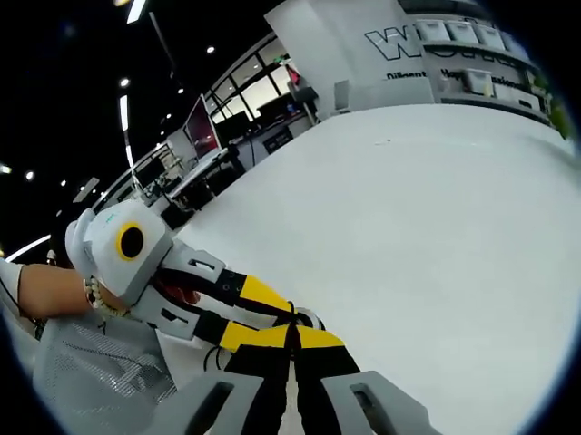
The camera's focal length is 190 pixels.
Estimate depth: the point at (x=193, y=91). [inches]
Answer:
Maybe 121.3 inches.
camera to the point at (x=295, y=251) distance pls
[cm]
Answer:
About 23.5 centimetres from the camera.
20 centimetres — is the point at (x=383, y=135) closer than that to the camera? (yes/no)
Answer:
No
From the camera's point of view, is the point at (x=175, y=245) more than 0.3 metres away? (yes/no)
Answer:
No
